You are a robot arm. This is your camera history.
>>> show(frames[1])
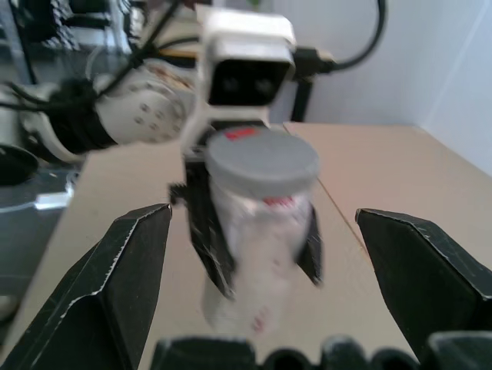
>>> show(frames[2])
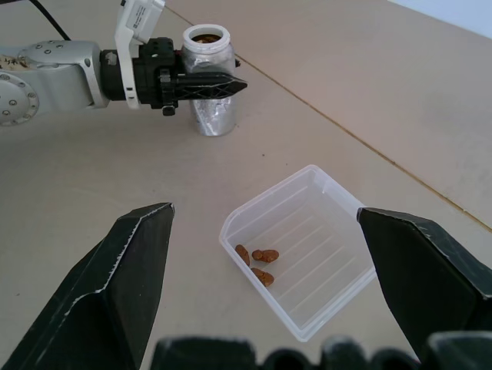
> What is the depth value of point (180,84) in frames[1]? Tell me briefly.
Roughly 9.0 inches from the viewpoint.
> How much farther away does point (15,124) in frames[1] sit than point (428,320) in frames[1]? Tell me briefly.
By about 6.9 inches.
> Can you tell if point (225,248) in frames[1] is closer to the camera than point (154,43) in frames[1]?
Yes.
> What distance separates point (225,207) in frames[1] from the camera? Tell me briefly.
I'd say 4.9 inches.
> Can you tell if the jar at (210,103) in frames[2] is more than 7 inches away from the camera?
Yes.
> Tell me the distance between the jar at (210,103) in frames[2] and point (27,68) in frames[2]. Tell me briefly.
Straight line: 6.6 inches.
